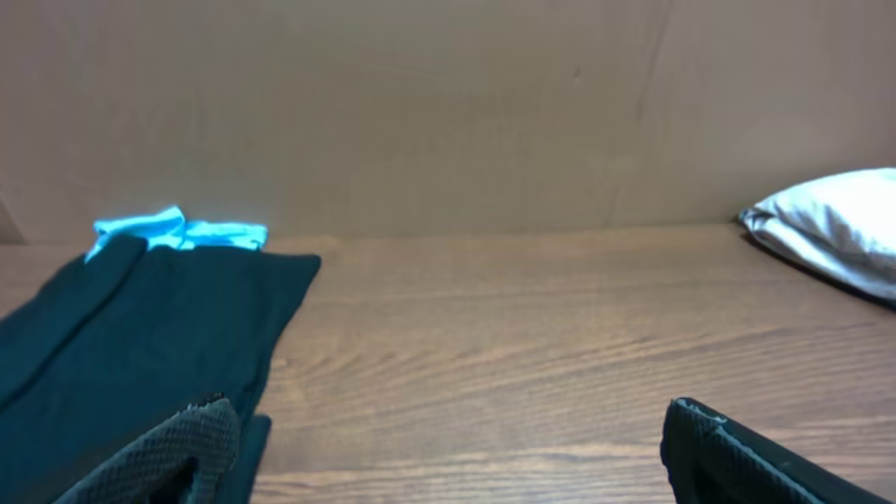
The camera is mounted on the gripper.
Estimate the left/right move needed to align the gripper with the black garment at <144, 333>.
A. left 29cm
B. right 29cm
A

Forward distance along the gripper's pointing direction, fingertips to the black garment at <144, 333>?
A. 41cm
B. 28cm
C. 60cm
B

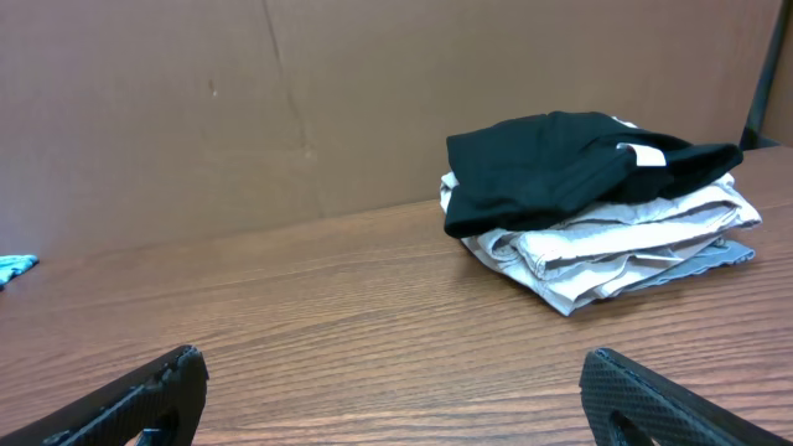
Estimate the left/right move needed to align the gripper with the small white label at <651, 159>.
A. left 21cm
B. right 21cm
B

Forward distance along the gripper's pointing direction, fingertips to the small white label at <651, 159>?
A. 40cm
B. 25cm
B

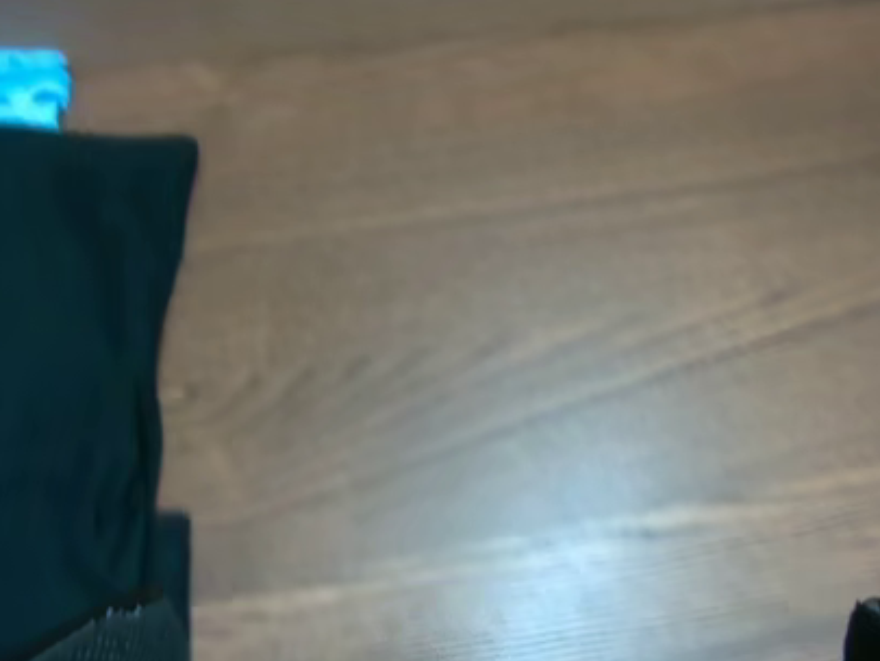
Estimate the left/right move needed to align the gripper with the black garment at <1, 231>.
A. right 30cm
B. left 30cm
B

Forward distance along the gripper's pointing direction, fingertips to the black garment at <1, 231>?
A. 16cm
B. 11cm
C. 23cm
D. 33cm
D

